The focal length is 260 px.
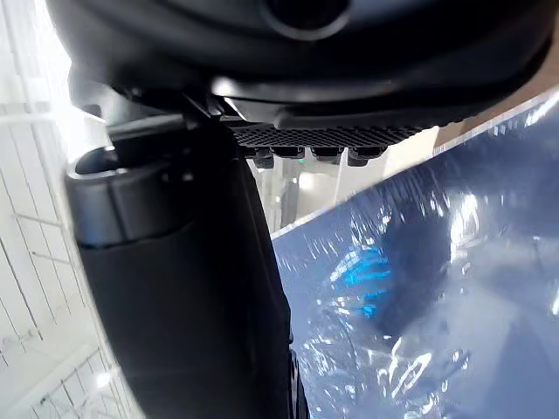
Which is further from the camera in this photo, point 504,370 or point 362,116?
point 504,370

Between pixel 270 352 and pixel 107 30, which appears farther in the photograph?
pixel 270 352

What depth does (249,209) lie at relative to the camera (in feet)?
0.23

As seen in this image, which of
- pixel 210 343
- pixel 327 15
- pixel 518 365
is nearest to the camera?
pixel 327 15

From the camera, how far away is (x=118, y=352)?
61mm

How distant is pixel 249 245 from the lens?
0.224 feet

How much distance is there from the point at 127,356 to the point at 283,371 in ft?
0.14

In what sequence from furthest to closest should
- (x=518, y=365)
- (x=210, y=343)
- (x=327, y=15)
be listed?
1. (x=518, y=365)
2. (x=210, y=343)
3. (x=327, y=15)

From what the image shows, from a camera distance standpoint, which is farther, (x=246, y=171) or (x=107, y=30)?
(x=246, y=171)

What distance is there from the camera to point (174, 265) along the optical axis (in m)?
0.06

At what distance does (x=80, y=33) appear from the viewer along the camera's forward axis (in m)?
0.05

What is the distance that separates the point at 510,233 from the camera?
147 mm

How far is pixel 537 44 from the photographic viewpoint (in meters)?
0.05

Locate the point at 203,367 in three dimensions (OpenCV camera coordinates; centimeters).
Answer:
(-1.9, 3.7, 6.2)

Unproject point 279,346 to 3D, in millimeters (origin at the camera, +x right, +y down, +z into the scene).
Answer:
(-2, 39, 78)

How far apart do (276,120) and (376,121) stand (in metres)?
0.02

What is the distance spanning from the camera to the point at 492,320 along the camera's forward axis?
15.2cm

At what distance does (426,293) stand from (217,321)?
0.15 metres

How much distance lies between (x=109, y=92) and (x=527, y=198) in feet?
0.62

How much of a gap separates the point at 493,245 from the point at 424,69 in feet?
0.49

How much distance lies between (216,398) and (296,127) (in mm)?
70

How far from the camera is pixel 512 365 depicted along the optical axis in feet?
0.48

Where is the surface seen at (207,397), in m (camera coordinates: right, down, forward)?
(-0.019, 0.045, 0.064)
